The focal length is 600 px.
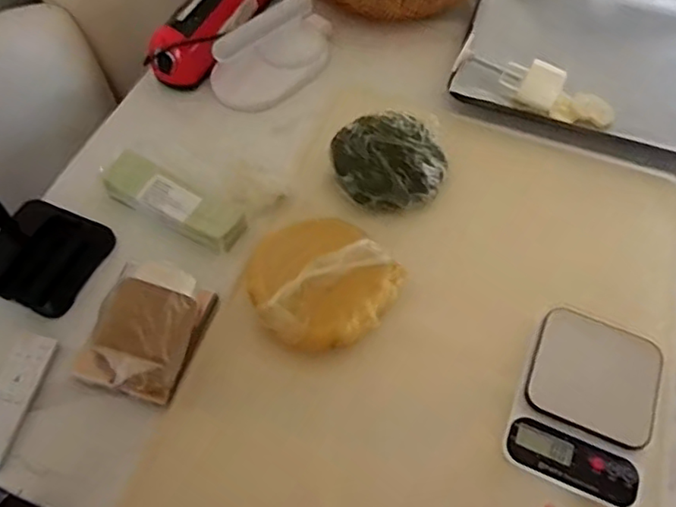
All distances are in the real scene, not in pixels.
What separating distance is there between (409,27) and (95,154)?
492 mm

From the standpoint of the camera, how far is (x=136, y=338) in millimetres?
535

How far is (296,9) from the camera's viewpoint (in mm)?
823

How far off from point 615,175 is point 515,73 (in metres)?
0.192

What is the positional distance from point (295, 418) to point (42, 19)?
1.990 ft

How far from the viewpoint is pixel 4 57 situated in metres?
0.754

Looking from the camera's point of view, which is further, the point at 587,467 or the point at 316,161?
the point at 316,161

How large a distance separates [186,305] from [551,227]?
447 millimetres

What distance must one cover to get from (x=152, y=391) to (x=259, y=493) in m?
0.143

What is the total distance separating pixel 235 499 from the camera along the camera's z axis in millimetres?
566

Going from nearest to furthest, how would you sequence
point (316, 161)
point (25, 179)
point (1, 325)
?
point (1, 325), point (316, 161), point (25, 179)

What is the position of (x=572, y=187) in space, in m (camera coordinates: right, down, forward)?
(0.298, -0.084, 0.772)

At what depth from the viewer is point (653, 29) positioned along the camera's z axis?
35.88 inches

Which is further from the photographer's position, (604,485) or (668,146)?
(668,146)

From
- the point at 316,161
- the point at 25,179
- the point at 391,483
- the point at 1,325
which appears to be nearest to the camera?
the point at 391,483

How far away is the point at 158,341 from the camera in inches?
21.38

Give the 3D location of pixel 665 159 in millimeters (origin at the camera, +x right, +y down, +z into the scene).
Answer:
(436, -125, 807)

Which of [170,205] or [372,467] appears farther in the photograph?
[170,205]

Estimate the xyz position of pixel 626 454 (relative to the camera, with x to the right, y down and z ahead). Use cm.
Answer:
(27.5, 19.1, 57.8)

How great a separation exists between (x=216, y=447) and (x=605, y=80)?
71.4cm

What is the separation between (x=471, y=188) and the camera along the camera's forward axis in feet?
2.485

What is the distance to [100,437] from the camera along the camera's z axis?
0.592m

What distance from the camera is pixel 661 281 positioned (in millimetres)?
701
